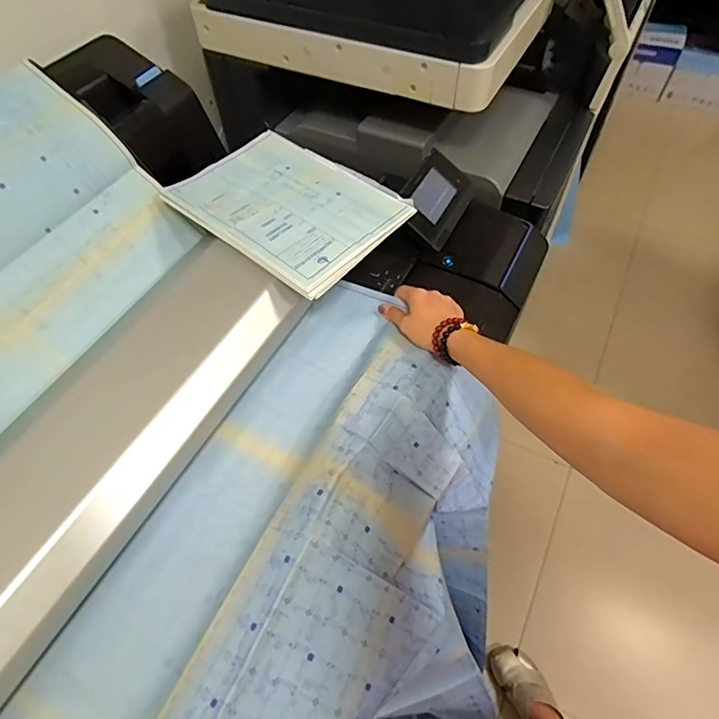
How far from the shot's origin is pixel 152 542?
1.694 feet

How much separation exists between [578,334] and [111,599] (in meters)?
1.79

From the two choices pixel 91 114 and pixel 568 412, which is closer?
pixel 568 412

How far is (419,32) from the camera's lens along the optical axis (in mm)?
782

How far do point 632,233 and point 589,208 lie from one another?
0.691 feet

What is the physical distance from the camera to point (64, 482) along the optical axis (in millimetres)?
521

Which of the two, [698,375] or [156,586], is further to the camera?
[698,375]

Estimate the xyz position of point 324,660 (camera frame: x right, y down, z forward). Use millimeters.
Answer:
(-32, 274, 444)

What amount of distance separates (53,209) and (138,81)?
26.5 cm

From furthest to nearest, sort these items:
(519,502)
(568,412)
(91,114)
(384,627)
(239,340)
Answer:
(519,502), (91,114), (239,340), (384,627), (568,412)

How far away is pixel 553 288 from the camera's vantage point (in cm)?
191.2

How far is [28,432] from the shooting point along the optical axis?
0.51 m

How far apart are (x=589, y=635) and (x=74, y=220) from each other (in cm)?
155.5

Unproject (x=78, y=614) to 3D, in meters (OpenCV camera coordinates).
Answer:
(-0.280, 0.254, 0.486)

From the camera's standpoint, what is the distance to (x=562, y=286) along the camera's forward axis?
192.8 centimetres

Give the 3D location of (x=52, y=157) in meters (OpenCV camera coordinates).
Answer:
(-0.401, -0.263, 0.637)

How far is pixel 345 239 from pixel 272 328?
14.8cm

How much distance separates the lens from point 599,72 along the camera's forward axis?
1069 millimetres

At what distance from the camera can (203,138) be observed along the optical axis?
82.4 centimetres

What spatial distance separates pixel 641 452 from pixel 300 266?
1.375 ft

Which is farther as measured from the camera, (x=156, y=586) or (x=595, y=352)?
(x=595, y=352)

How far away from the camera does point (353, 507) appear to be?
49.1 centimetres

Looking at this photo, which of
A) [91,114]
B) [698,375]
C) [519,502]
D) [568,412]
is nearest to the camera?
[568,412]
